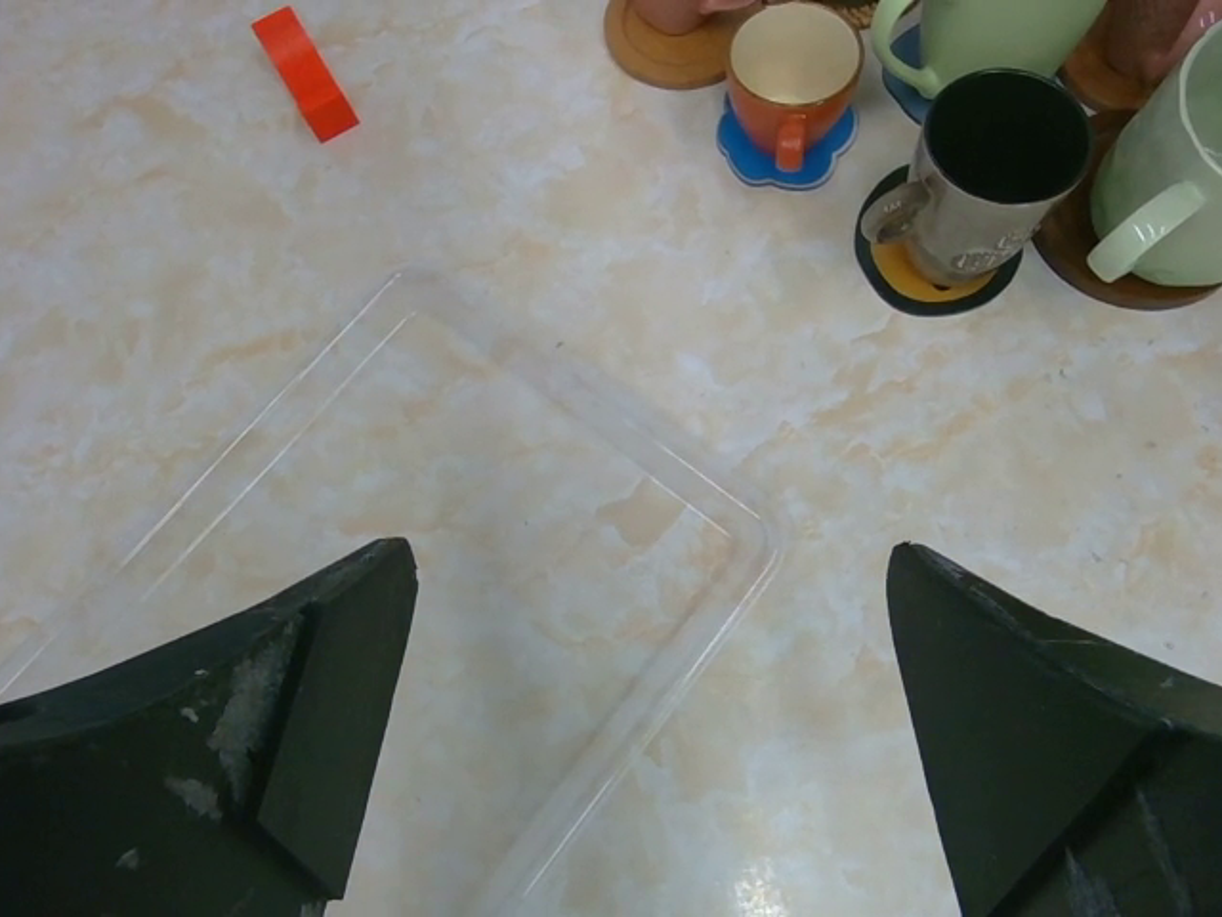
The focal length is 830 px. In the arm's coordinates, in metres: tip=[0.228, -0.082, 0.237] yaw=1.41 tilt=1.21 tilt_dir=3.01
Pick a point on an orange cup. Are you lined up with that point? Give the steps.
Orange cup: at (795, 46)
Spot straight below the gripper: (680, 675)
Offset right in the picture ≈ 0.061 m
Offset up in the picture ≈ 0.281 m
Picture right, in the arm's axes = (cos(yaw), sin(yaw)) = (cos(1.41), sin(1.41)) = (0.160, 0.987)
Picture up, in the arm's axes = (-sin(yaw), cos(yaw)) = (-0.987, 0.160)
Move = offset right * picture right + offset up * picture up = 0.061 * (0.160, 0.987) + 0.281 * (-0.987, 0.160) = (-0.268, 0.105) m
Target = tip + move = (0.228, -0.082) + (-0.268, 0.105) = (-0.040, 0.023) m
Length of the move = sqrt((-0.268)^2 + 0.105^2) = 0.288 m
Lined up (within 0.02 m)? 0.288 >= 0.02, so no
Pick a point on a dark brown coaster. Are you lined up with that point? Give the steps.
Dark brown coaster: at (1066, 239)
Spot straight below the gripper: (680, 675)
Offset right in the picture ≈ 0.193 m
Offset up in the picture ≈ 0.204 m
Picture right, in the arm's axes = (cos(yaw), sin(yaw)) = (cos(1.41), sin(1.41)) = (0.160, 0.987)
Picture up, in the arm's axes = (-sin(yaw), cos(yaw)) = (-0.987, 0.160)
Move = offset right * picture right + offset up * picture up = 0.193 * (0.160, 0.987) + 0.204 * (-0.987, 0.160) = (-0.170, 0.223) m
Target = tip + move = (0.228, -0.082) + (-0.170, 0.223) = (0.058, 0.141) m
Length of the move = sqrt((-0.170)^2 + 0.223^2) = 0.280 m
Lined up (within 0.02 m)? 0.280 >= 0.02, so no
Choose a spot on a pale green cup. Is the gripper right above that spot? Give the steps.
Pale green cup: at (1217, 205)
Spot straight below the gripper: (680, 675)
Offset right in the picture ≈ 0.217 m
Offset up in the picture ≈ 0.170 m
Picture right, in the arm's axes = (cos(yaw), sin(yaw)) = (cos(1.41), sin(1.41)) = (0.160, 0.987)
Picture up, in the arm's axes = (-sin(yaw), cos(yaw)) = (-0.987, 0.160)
Move = offset right * picture right + offset up * picture up = 0.217 * (0.160, 0.987) + 0.170 * (-0.987, 0.160) = (-0.133, 0.241) m
Target = tip + move = (0.228, -0.082) + (-0.133, 0.241) = (0.095, 0.159) m
Length of the move = sqrt((-0.133)^2 + 0.241^2) = 0.275 m
Lined up (within 0.02 m)? 0.275 >= 0.02, so no
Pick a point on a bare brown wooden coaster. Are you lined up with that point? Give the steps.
Bare brown wooden coaster: at (678, 62)
Spot straight below the gripper: (680, 675)
Offset right in the picture ≈ 0.005 m
Offset up in the picture ≈ 0.328 m
Picture right, in the arm's axes = (cos(yaw), sin(yaw)) = (cos(1.41), sin(1.41)) = (0.160, 0.987)
Picture up, in the arm's axes = (-sin(yaw), cos(yaw)) = (-0.987, 0.160)
Move = offset right * picture right + offset up * picture up = 0.005 * (0.160, 0.987) + 0.328 * (-0.987, 0.160) = (-0.323, 0.057) m
Target = tip + move = (0.228, -0.082) + (-0.323, 0.057) = (-0.095, -0.025) m
Length of the move = sqrt((-0.323)^2 + 0.057^2) = 0.328 m
Lined up (within 0.02 m)? 0.328 >= 0.02, so no
